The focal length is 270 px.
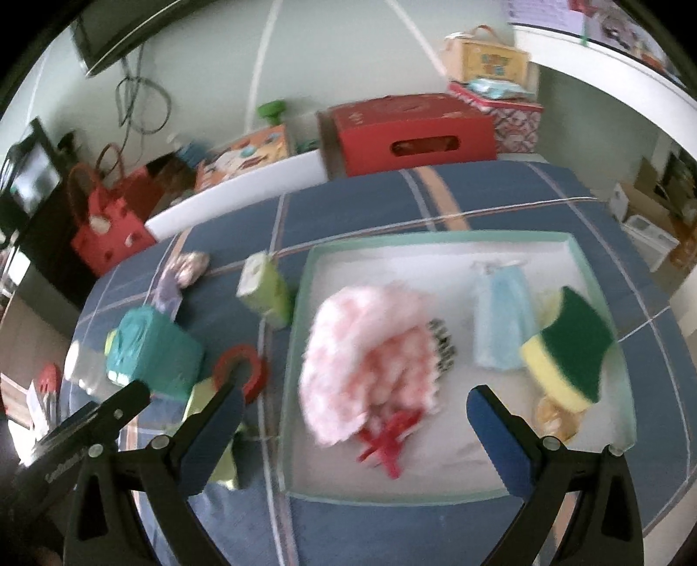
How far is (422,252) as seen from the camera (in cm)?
26.7

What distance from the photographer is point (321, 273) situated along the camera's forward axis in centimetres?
27.9

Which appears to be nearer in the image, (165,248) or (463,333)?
(463,333)

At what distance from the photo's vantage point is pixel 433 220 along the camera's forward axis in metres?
0.304

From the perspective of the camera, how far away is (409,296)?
15.6 cm

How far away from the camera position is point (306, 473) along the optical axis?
181 millimetres

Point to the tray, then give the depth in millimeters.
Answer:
[579,257], 206 millimeters

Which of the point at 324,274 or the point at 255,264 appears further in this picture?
the point at 324,274

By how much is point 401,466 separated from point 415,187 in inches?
13.56

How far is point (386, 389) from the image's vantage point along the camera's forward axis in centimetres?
17.6

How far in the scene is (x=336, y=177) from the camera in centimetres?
50.8

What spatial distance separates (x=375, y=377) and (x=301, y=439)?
0.285ft

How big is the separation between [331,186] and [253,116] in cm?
43.0

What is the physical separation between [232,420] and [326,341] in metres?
0.088

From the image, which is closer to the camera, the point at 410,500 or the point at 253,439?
the point at 410,500

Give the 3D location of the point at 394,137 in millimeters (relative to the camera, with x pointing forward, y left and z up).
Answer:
(432, -79, 322)

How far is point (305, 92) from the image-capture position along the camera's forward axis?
52.3 centimetres

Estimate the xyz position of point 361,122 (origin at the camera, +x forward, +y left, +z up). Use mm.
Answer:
(436, -16, 361)
